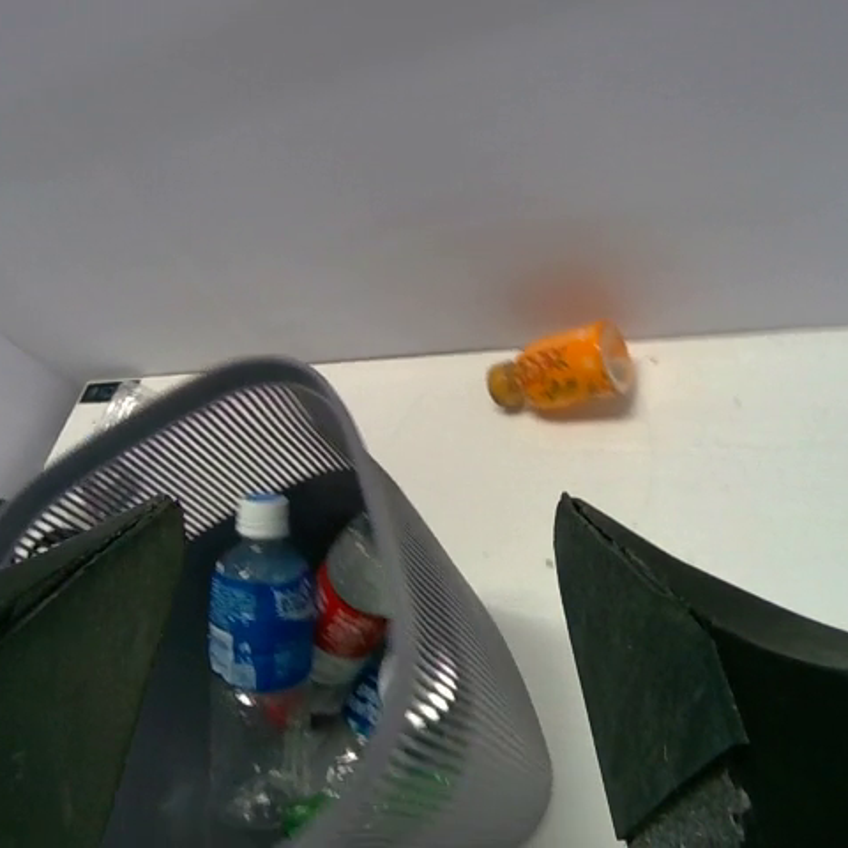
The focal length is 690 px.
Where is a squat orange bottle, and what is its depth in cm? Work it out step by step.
Location: (576, 366)
Edge pixels: (491, 393), (628, 353)
Apparent span = sqrt((628 - 491)^2 + (393 - 353)^2) = 143 px
Physical span ≈ 12.2 cm
Depth = focal length * physical span / apparent span = 690 * 12.2 / 143 = 58.9 cm
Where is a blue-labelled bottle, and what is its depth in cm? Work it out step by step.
Location: (262, 587)
Edge pixels: (209, 660), (311, 660)
Apparent span = 311 - 209 = 102 px
Physical span ≈ 6.3 cm
Depth = focal length * physical span / apparent span = 690 * 6.3 / 102 = 42.6 cm
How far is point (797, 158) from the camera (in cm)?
44.0
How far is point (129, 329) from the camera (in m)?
0.834
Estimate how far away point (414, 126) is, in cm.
49.3
